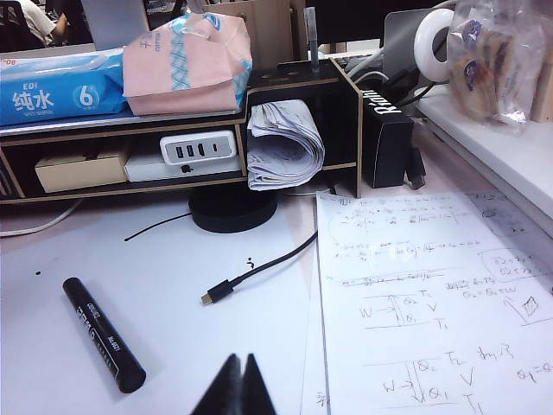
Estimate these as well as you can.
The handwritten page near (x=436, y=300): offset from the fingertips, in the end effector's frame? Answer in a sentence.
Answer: The TCP reaches the handwritten page near (x=436, y=300) after a tool-frame translation of 4.9 inches to the right, 5.5 inches down and 6.4 inches forward.
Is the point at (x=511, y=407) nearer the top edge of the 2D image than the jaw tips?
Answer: No.
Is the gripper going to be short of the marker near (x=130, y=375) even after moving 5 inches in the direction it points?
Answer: No
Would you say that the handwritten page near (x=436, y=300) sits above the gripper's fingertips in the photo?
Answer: Yes.
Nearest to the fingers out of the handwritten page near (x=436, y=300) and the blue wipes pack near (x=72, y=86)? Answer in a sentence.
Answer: The jaws are nearer to one of the handwritten page near (x=436, y=300) and the blue wipes pack near (x=72, y=86), namely the handwritten page.
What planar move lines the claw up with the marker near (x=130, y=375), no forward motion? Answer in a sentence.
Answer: In the wrist camera view, aligning the jaws with the marker near (x=130, y=375) takes a move of 3.6 inches to the left and 5.7 inches down.
